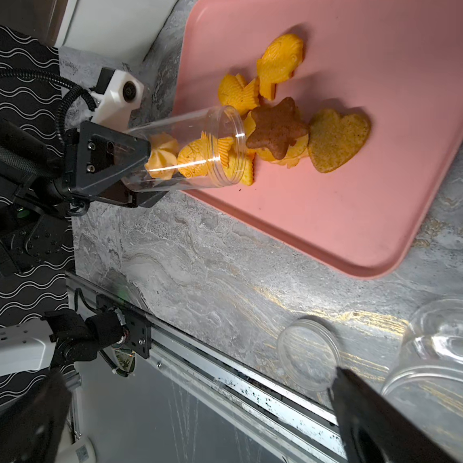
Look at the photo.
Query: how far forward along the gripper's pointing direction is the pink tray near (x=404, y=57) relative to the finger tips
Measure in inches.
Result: ~7.1 in
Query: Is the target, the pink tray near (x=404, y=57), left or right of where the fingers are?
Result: Right
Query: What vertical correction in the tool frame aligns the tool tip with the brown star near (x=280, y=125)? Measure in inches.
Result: Up: 2.4 in
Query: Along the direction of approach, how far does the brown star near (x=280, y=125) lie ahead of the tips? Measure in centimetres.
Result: ~19.2 cm
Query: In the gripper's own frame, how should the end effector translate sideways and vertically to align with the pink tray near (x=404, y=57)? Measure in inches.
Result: Right: 6.0 in; up: 4.2 in
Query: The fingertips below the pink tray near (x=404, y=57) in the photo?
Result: Yes
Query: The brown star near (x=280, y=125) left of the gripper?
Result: No
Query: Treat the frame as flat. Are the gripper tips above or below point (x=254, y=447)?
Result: Above
